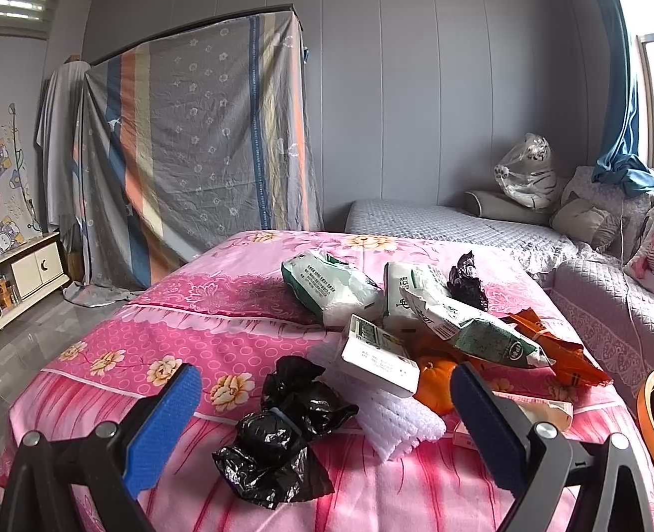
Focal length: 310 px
What's farther from the viewpoint: the pink flowered cloth located at (238, 302) or the white carton located at (378, 362)? the pink flowered cloth
Going by depth from the camera, is the crumpled black plastic bag located at (288, 427) the nearer one relative to the spot at (298, 37)? Yes or no? yes
Range to the sheet-draped cabinet located at (198, 152)? In m, please. No need to be exact. 1.48 meters
does the orange wrapper located at (558, 352) sit further than 0.19 meters away from the lens
Yes or no? yes
need distance the pink flowered cloth located at (238, 302) to the sheet-draped cabinet located at (198, 152)
In m, please. No need to be exact. 1.35 meters
The spot at (537, 308) is how far from the camera? In m, please. No need to be exact. 0.40 meters
